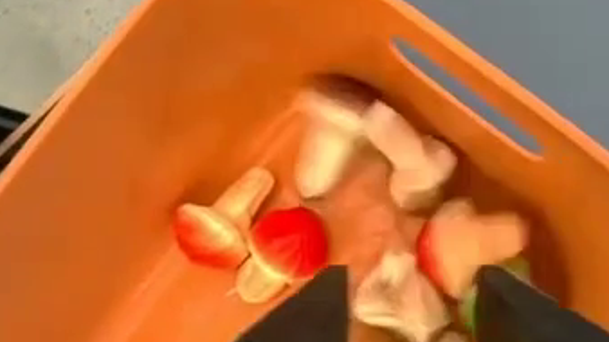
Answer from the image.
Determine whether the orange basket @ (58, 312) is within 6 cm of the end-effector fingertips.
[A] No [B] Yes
A
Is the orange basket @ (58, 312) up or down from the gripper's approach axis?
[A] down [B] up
A
